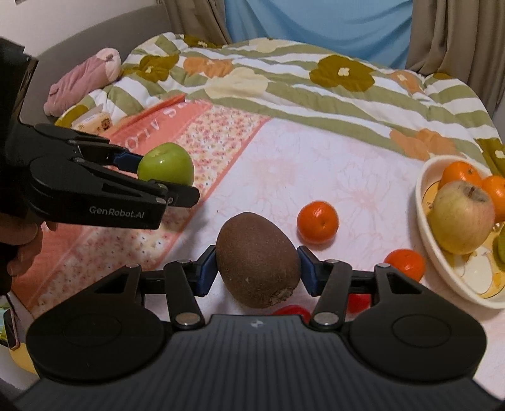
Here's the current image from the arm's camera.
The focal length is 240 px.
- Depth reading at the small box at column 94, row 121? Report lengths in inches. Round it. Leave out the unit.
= 25
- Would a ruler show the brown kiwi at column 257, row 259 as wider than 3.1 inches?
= no
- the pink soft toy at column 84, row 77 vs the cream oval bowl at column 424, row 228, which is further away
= pink soft toy
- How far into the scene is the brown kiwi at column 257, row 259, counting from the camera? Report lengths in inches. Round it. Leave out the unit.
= 5
